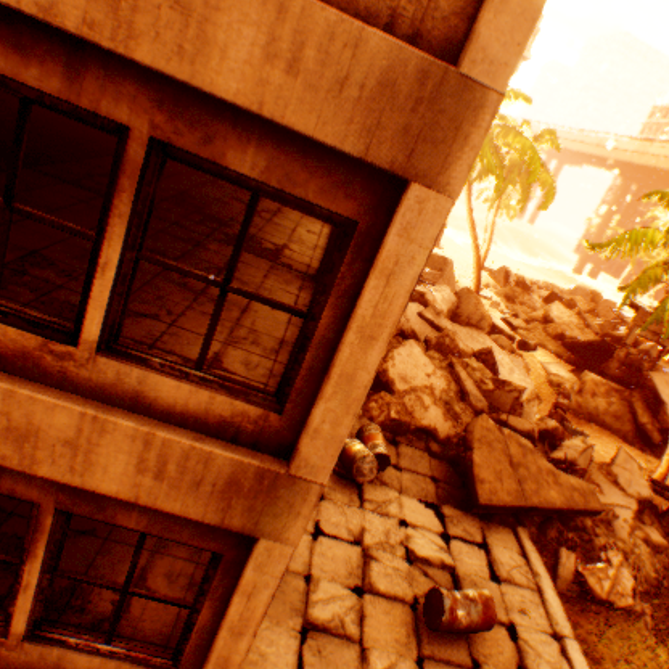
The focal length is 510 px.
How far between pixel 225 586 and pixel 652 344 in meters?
26.6

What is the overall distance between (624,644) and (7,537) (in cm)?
963

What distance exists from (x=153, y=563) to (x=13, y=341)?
3849 millimetres

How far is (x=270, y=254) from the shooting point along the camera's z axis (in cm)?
898

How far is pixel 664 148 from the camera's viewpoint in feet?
196

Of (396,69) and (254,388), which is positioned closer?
(396,69)

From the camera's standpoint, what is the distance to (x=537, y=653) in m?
7.60

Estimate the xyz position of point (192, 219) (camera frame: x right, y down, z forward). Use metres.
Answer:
(-2.38, -2.00, 9.11)

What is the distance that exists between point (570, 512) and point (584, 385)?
9.87 m

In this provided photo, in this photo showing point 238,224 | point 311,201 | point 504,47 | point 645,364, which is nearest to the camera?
point 504,47

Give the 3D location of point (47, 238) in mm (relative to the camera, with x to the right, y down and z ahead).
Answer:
(-3267, -1123, 6323)

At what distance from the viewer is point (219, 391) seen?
3.93 metres

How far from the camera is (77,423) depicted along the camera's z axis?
3917 mm

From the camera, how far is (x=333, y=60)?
9.50 ft

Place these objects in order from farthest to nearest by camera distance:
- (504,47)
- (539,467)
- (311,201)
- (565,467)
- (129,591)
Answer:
(565,467), (539,467), (129,591), (311,201), (504,47)

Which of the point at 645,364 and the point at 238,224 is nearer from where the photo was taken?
the point at 238,224

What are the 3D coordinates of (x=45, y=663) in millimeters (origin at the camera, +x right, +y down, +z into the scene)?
(-2569, 2968, 5086)

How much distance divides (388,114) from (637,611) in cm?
1087

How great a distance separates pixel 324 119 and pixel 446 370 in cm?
1152

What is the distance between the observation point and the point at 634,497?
13.2 metres

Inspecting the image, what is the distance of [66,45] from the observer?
10.1 ft

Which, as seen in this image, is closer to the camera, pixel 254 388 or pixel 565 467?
pixel 254 388

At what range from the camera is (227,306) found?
21.2 ft
